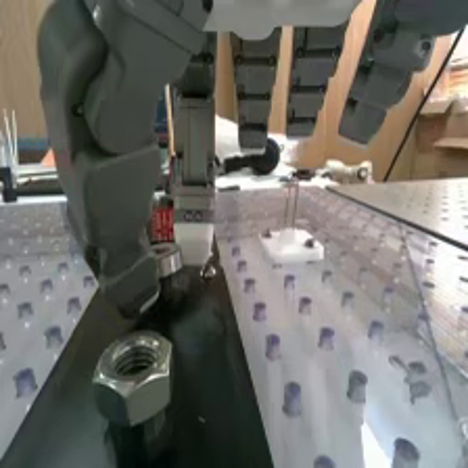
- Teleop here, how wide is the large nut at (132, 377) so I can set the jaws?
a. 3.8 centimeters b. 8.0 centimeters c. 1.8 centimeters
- c. 1.8 centimeters
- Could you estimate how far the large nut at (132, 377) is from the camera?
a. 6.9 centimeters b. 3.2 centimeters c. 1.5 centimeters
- a. 6.9 centimeters
